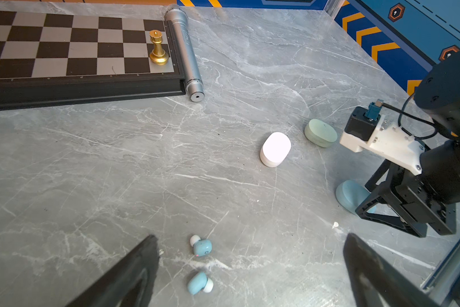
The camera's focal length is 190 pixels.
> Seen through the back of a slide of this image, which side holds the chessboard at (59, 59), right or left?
Right.
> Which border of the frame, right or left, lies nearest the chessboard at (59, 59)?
Left.
